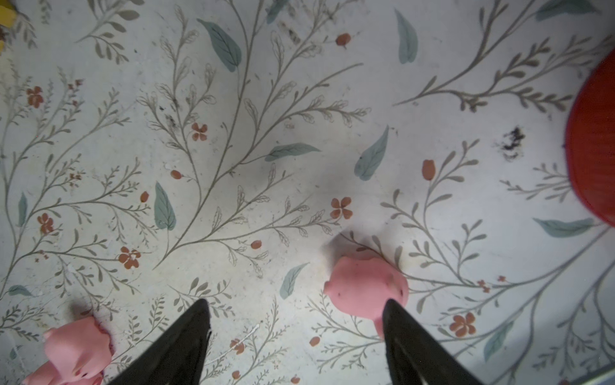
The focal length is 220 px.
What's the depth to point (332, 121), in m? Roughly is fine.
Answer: 0.13 meters
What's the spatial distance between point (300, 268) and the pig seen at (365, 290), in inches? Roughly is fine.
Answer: 2 inches
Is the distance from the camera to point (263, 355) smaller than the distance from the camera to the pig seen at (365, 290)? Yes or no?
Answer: no
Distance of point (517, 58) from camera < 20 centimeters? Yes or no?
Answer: yes
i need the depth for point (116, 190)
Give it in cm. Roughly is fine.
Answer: 16 centimeters
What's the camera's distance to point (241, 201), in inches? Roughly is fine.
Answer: 6 inches
